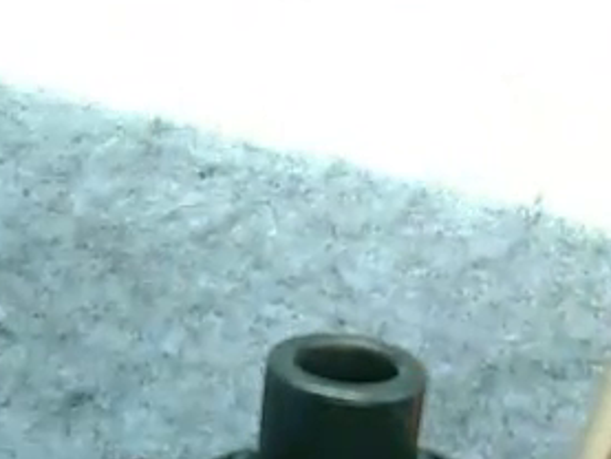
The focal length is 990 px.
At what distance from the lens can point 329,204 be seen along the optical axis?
0.235m

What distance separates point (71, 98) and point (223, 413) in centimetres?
10.1

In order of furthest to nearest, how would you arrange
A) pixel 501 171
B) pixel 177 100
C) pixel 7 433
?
pixel 177 100 → pixel 501 171 → pixel 7 433

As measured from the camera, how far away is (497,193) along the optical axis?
9.20 inches

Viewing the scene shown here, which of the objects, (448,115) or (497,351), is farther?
(448,115)

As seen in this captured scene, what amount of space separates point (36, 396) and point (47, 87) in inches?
3.58

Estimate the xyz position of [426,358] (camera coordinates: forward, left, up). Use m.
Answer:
(0.207, -0.026, -0.027)

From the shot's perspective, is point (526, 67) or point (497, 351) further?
point (526, 67)

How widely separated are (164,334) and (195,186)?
0.136 ft

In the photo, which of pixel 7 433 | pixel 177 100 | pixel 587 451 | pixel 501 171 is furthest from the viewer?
pixel 177 100

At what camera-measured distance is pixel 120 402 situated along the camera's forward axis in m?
0.206

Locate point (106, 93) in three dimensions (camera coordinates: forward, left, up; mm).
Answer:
(261, 50, 34)

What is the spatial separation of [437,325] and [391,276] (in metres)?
0.016

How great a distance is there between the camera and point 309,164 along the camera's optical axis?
0.243m

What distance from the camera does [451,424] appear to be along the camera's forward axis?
0.197m

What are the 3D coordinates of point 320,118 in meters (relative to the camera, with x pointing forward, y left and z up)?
(0.252, -0.004, 0.028)

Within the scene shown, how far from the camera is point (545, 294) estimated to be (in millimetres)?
215

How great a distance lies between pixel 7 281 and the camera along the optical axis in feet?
0.744

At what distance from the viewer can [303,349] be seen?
0.383 feet

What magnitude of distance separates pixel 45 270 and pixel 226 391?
0.053 m

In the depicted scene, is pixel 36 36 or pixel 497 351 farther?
pixel 36 36

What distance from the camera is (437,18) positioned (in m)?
0.273
